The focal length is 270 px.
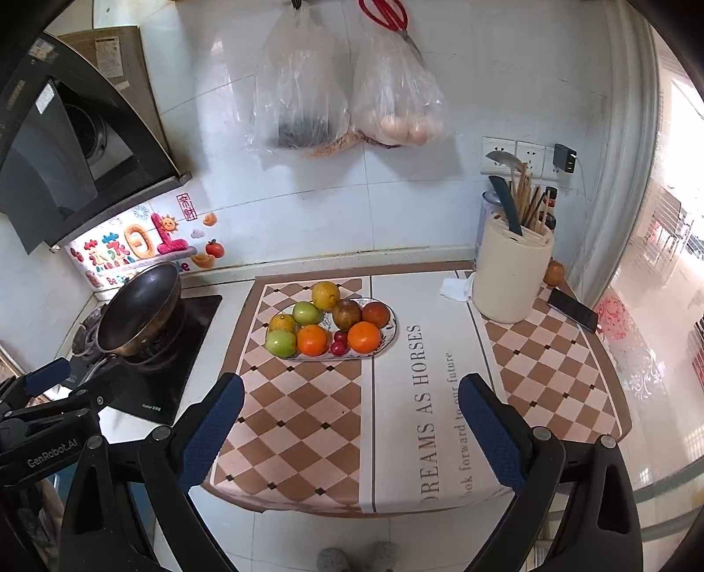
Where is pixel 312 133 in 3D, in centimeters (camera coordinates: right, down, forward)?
(-6.6, -28.4, 40.3)

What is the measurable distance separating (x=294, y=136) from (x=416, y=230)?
389mm

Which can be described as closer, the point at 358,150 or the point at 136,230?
the point at 358,150

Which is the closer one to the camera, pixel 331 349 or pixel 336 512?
pixel 336 512

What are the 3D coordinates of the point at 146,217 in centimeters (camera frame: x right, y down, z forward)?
(-60.6, -24.2, 61.2)

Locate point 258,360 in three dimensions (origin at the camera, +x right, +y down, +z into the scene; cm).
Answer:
(-20.0, 13.5, 56.0)

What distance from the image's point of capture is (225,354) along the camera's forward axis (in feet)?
1.897

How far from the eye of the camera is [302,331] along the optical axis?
52.8 centimetres

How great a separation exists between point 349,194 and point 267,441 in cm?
54.7

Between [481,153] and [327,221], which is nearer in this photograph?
[481,153]

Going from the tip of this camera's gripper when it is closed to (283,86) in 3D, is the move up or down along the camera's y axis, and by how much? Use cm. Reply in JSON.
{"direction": "up", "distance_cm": 38.0}

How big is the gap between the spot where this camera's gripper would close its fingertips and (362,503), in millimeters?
350

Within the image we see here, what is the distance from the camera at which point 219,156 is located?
516 mm

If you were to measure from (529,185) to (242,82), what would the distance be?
61.3 centimetres

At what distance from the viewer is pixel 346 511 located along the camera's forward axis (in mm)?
353

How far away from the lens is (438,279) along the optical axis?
667 mm

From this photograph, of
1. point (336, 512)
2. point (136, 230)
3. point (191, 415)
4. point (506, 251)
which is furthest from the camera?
point (136, 230)

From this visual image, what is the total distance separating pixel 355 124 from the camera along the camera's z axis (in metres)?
0.440

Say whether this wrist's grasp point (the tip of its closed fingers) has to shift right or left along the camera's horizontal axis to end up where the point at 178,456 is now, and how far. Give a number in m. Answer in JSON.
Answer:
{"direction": "left", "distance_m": 0.054}

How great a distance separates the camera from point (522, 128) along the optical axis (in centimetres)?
43.5

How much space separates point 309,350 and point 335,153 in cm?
41.4

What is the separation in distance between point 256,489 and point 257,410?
15.8 centimetres

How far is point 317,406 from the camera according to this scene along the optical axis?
0.471 meters

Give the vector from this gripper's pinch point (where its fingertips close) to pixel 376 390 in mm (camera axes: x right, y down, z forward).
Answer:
(47, 133, 349)

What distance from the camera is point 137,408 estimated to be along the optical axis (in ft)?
1.556

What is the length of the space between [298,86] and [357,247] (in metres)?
0.438

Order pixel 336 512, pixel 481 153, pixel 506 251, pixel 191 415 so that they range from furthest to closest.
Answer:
1. pixel 481 153
2. pixel 506 251
3. pixel 336 512
4. pixel 191 415
